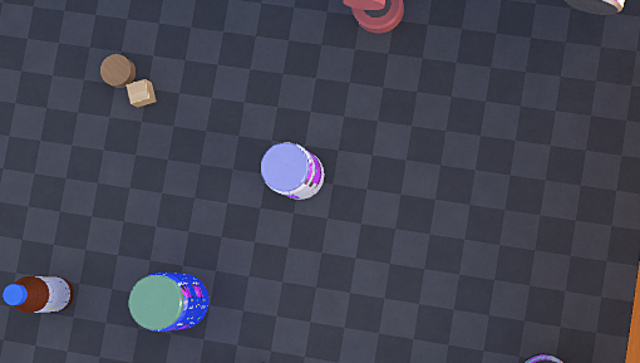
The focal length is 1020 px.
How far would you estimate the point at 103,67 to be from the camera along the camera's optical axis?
5.480 feet

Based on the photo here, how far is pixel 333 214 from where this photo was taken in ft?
5.24

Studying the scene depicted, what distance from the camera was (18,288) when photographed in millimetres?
1523

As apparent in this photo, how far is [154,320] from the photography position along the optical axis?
4.916 ft

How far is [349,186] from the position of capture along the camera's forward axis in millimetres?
1597

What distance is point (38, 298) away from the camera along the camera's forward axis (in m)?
1.55

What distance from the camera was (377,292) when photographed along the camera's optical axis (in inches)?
61.88

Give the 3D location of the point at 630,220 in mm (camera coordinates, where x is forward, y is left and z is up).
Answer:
(1511, -467, -58)

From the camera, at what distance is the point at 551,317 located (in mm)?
1518

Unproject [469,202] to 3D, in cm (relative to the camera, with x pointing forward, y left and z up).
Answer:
(155.9, -23.0, -3.3)

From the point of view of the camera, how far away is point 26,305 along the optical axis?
1.55 metres
